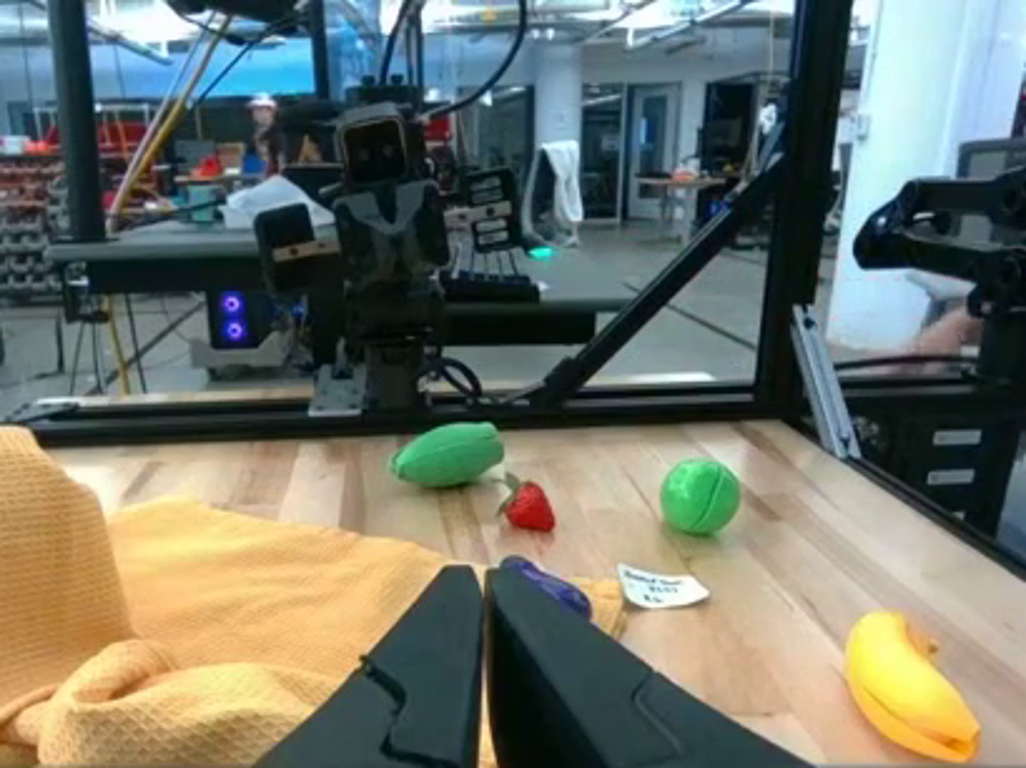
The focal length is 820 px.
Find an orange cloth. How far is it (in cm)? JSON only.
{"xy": [1, 636], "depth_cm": 31.0}
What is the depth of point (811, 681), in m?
0.423
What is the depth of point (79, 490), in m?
0.346
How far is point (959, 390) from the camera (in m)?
0.837
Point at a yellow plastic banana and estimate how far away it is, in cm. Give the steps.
Position in the image: (909, 701)
Edges: (866, 715), (939, 675)
Size in the image = √((939 − 866)² + (715 − 675)²) = 83 px
True size ≈ 3.7 cm
Depth = focal length × true size / size in the image = 820 × 3.7 / 83 = 36.6 cm
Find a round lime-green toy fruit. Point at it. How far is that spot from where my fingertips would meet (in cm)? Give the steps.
Where the fingertips would meet: at (481, 601), depth ≈ 11.0 cm
Round lime-green toy fruit: at (703, 485), depth ≈ 58.5 cm
Forward = object depth − fingertip depth = 58.5 − 11.0 = 47.5 cm
Right of the fingertips ≈ 20.5 cm
Down from the fingertips ≈ 0.0 cm
Distance = √(forward² + right² + down²) = √(47.5² + 20.5² + 0.0²) = 51.7 cm
